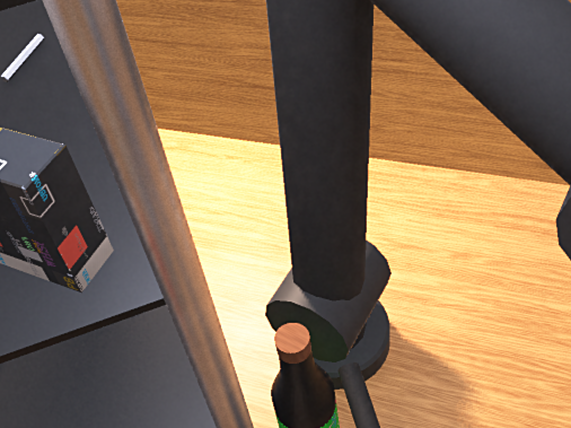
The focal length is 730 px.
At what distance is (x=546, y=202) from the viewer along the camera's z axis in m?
0.982

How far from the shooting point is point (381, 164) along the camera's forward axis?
3.496 ft

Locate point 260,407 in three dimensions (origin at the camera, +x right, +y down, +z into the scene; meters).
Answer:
(-0.029, 0.220, 0.828)

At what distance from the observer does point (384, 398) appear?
0.819 meters

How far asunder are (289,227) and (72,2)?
0.491 m

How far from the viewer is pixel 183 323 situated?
0.336 m

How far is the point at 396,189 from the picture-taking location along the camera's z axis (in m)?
1.029

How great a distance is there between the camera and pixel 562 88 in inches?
16.57

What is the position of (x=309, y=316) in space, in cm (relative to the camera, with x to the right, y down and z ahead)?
(2.5, 10.5, 74.5)

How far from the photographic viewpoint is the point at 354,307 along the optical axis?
2.480 ft

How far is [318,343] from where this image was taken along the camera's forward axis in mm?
777

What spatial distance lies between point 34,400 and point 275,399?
246 mm

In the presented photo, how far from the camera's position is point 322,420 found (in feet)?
2.206

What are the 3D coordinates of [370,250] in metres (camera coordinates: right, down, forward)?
(0.092, 0.039, 0.786)

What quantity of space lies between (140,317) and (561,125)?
12.25 inches

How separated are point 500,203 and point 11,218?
2.595 ft

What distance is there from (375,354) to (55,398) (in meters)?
0.418
